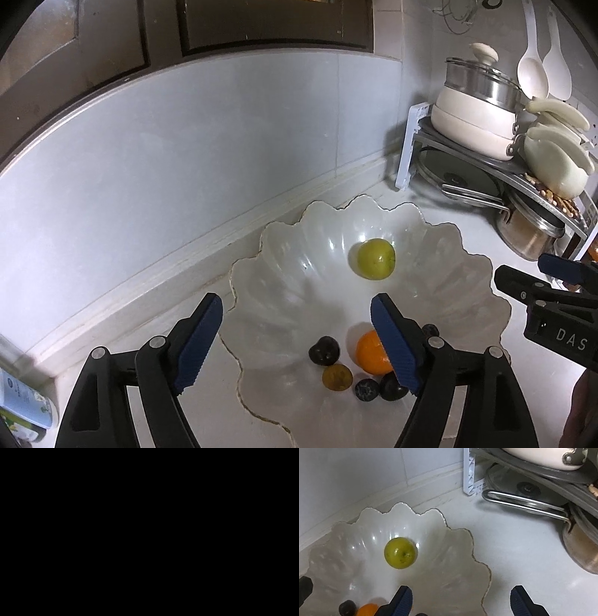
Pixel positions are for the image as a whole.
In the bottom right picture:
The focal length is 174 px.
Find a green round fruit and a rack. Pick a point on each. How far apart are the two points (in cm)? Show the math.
Green round fruit: pixel (401, 556), depth ≈ 23.8 cm
Rack: pixel (573, 493), depth ≈ 19.9 cm
Difference in the image plane ≈ 25.7 cm
Depth difference = 23.8 - 19.9 = 3.9 cm
Total distance = √(difference in the image plane² + depth difference²) = √(25.7² + 3.9²) = 26.0 cm
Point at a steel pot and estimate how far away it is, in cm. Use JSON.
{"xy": [597, 550], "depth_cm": 21.8}
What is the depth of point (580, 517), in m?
0.225
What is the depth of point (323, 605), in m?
0.192
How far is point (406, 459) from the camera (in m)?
0.305
